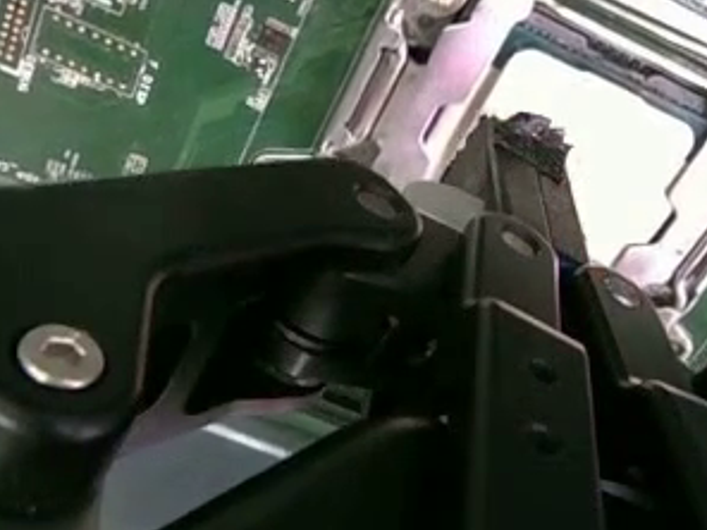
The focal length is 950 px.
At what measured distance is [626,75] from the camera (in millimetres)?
166

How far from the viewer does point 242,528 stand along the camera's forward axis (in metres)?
0.072

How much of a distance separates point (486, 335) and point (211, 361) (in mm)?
31

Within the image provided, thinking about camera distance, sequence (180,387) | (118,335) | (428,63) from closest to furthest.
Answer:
(118,335)
(180,387)
(428,63)

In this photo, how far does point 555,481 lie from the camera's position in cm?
7.8

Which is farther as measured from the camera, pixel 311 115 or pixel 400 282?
pixel 311 115

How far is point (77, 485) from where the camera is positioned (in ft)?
0.243

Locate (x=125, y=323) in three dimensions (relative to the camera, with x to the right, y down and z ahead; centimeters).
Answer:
(-1.9, 0.5, 8.0)

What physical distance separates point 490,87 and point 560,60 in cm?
1.3

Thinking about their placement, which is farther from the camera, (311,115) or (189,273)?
(311,115)

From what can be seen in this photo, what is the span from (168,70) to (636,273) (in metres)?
0.100

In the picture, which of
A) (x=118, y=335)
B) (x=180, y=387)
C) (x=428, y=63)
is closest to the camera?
(x=118, y=335)

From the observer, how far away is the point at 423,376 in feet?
0.346

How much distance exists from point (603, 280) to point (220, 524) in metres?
0.074

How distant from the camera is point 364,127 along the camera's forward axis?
0.578ft

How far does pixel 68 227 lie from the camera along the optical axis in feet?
0.286

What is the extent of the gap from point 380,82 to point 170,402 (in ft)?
0.291

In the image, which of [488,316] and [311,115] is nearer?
[488,316]

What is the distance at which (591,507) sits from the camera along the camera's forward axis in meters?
0.077

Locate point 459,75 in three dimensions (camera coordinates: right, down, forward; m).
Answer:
(0.019, -0.034, 0.167)

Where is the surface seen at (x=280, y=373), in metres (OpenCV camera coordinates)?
(-0.008, 0.012, 0.111)

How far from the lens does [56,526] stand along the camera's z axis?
0.075m

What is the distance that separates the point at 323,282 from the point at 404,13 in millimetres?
74
